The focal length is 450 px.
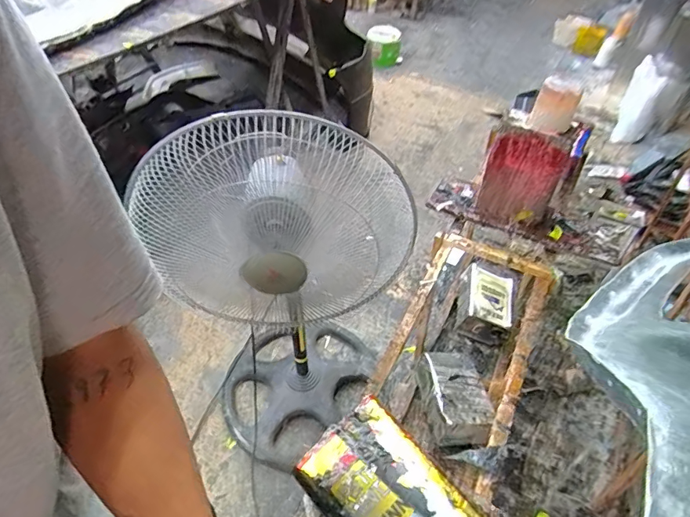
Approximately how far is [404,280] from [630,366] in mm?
1039

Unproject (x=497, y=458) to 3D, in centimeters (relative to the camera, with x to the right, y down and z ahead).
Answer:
(25.4, 33.4, 75.2)

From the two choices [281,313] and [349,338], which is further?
[349,338]

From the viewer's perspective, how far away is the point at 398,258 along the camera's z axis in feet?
2.725

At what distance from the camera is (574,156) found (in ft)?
3.949

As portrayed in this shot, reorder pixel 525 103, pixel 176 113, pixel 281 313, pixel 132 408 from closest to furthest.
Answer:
pixel 132 408 → pixel 281 313 → pixel 525 103 → pixel 176 113

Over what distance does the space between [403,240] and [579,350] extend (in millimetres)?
328

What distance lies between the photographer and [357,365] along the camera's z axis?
144.3 cm

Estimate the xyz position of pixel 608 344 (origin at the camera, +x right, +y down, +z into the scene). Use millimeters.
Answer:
(421, 137, 722)

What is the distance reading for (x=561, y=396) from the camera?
139.7 centimetres

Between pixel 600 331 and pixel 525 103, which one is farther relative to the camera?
pixel 525 103

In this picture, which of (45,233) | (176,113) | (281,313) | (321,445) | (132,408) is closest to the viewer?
(45,233)

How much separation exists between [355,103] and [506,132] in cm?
125.8

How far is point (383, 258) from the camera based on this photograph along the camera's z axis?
83.3 centimetres

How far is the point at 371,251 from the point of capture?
2.675 feet

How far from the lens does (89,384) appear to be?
0.327 metres

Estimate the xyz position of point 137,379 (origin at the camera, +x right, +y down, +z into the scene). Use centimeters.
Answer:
(-15.6, 9.1, 33.9)

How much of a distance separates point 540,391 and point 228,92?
219.1cm

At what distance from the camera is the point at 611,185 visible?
6.816 ft

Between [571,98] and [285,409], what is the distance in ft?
3.528

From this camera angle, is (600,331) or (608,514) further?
(608,514)

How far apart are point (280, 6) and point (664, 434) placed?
5.745 feet

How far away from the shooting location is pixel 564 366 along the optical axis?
1471 millimetres
